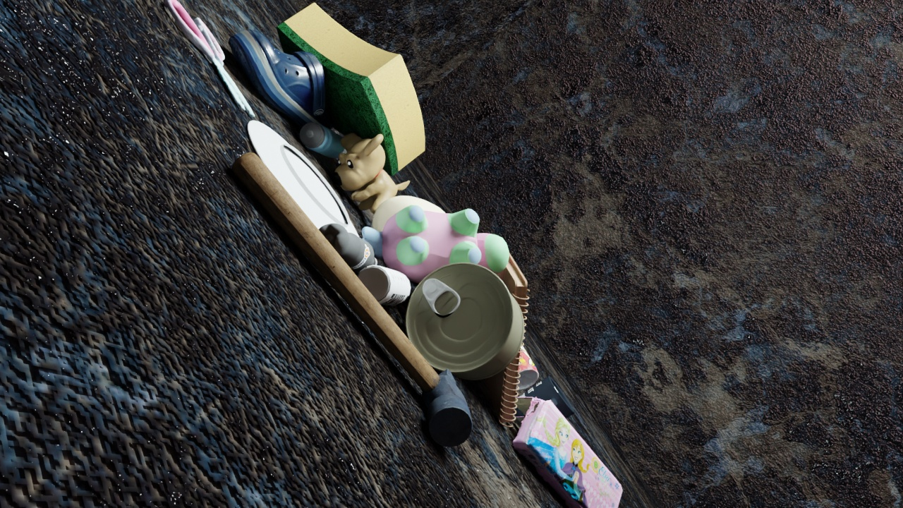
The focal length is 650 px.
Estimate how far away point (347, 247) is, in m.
0.68
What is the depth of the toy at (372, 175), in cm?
97.6
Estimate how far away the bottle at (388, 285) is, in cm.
73.3
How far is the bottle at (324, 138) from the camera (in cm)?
99.0
